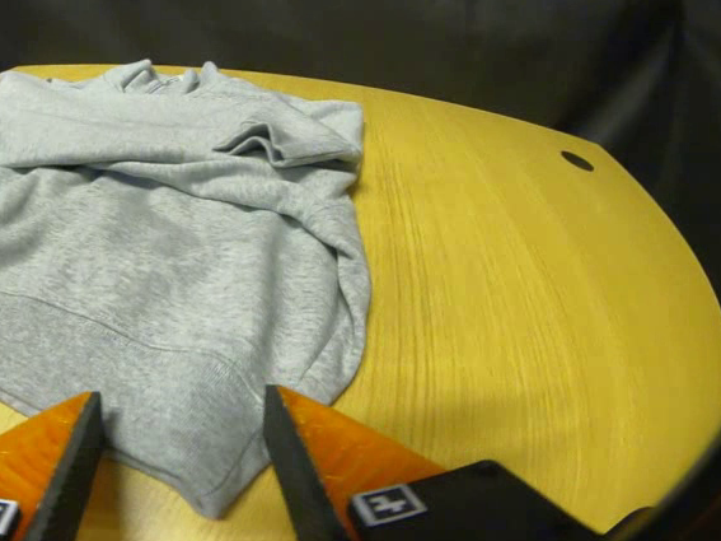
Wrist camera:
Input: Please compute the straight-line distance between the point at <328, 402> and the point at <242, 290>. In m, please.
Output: ~0.076 m.
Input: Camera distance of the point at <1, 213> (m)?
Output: ~0.185 m.
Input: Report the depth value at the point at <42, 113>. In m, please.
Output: ~0.260 m.
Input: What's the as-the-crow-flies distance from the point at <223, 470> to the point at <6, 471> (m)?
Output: ~0.079 m.
